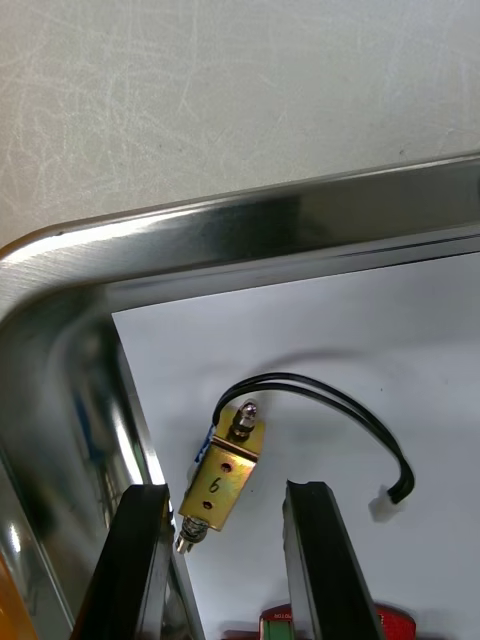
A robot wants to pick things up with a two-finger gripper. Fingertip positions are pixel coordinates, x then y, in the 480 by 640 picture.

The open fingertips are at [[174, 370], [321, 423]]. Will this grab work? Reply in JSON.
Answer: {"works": false, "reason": "slips"}

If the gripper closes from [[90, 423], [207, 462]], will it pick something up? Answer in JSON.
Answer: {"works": false, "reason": "finger_hits_object"}

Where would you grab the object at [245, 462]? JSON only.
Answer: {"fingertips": [[150, 460], [260, 503]]}

